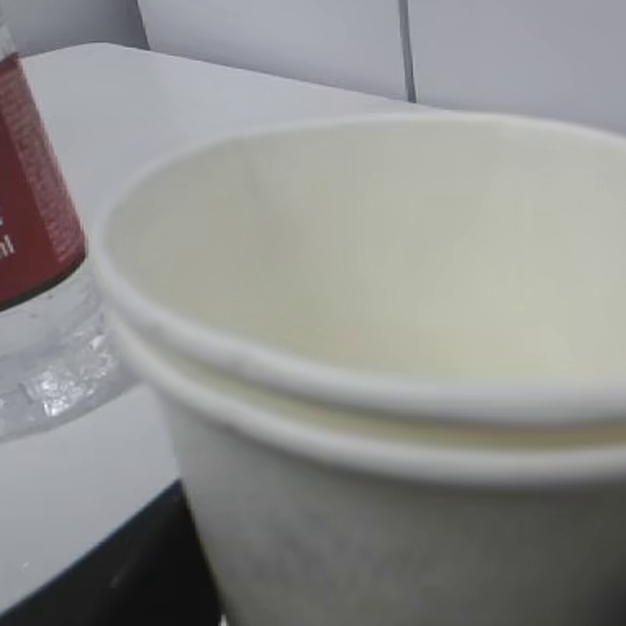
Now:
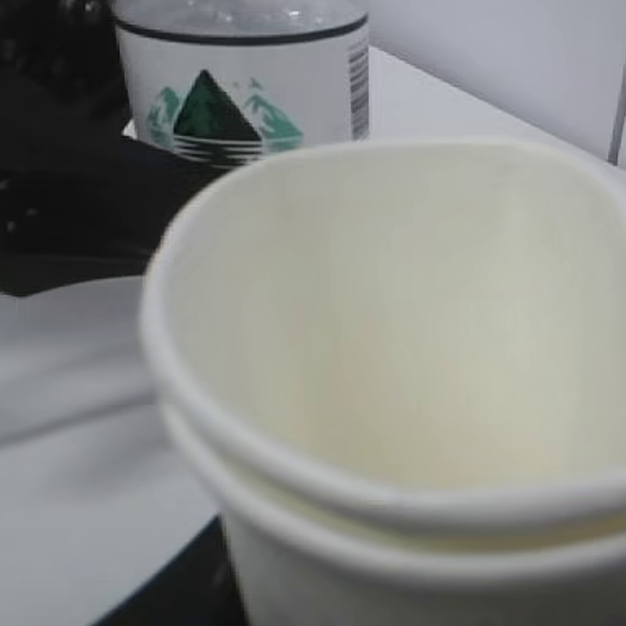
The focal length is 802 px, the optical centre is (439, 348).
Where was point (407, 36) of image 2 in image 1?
[177, 36]
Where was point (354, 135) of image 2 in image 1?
out of view
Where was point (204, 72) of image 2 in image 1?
out of view
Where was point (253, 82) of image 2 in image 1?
out of view
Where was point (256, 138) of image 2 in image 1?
out of view
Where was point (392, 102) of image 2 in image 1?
[166, 97]
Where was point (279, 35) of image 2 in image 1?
out of view
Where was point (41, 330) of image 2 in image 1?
out of view
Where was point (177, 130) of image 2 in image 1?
out of view
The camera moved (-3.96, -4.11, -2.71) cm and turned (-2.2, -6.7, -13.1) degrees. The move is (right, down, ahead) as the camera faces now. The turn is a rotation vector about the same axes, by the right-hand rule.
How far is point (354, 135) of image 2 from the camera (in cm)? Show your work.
In image 1: out of view, so can't triangulate
Depth ~ 21.6 cm
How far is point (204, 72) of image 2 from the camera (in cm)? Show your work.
In image 1: out of view, so can't triangulate
Depth ~ 18.9 cm
